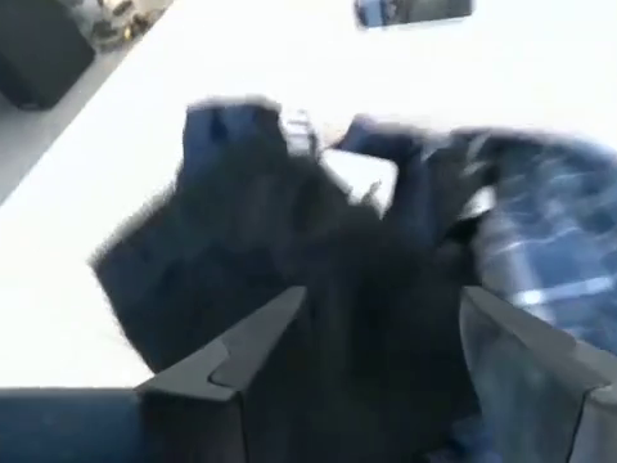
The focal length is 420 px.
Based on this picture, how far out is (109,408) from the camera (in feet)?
0.120

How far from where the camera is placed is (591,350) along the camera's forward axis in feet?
0.217

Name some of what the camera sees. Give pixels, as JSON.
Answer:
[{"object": "blue plaid garment", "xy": [593, 245]}, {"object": "black garment", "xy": [284, 245]}]

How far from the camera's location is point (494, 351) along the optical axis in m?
0.083

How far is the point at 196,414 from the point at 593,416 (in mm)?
53

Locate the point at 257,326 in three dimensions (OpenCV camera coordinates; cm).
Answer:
(-0.9, 1.8, 8.1)

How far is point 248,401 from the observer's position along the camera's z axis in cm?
6.1

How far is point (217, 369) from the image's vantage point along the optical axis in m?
0.064

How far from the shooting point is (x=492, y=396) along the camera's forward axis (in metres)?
0.084

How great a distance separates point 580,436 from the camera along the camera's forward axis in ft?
0.187

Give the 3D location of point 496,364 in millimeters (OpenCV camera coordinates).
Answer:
(39, 27, 82)

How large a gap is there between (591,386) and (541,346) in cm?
1.3

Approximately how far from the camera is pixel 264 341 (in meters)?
0.074
